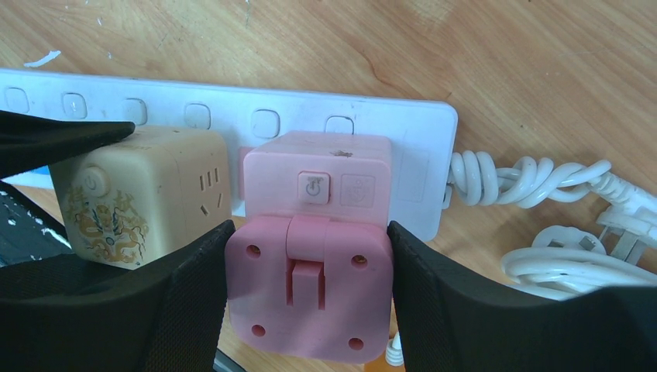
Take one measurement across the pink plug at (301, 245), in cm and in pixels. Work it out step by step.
Physical span ≈ 5.9 cm
Endpoints: (229, 242), (391, 250)
Span in pixels = √((391 − 229)² + (250 − 242)²) = 162 px
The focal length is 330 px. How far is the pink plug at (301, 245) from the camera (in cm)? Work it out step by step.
Distance = focal length × physical span ÷ span in pixels = 330 × 5.9 ÷ 162 = 12.0 cm
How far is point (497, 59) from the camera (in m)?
0.185
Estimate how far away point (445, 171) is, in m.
0.174
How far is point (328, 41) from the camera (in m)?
0.198
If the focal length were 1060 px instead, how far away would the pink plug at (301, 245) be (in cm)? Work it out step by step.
Distance = focal length × physical span ÷ span in pixels = 1060 × 5.9 ÷ 162 = 38.6 cm
